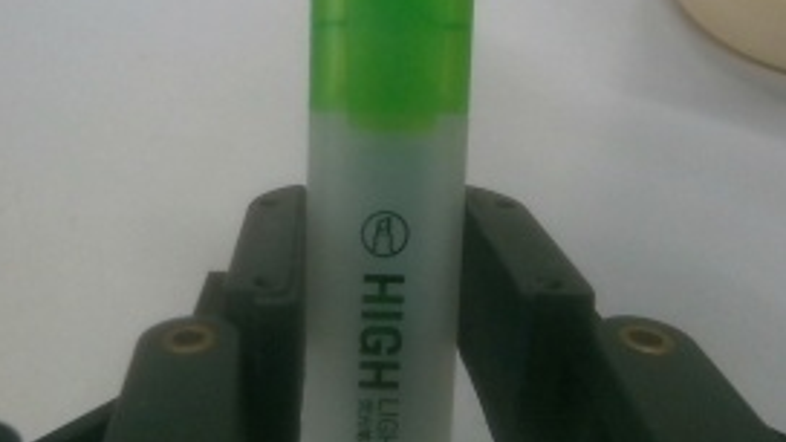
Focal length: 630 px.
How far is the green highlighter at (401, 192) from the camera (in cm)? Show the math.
True size ≈ 2.2 cm
Edges: (307, 191), (463, 194)
Apparent size = √((463 − 307)² + (194 − 191)²) = 156 px
Depth = focal length × true size ÷ apparent size = 630 × 2.2 ÷ 156 = 8.9 cm
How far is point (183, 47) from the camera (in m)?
0.237
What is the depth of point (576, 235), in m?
0.181
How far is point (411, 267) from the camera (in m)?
0.087
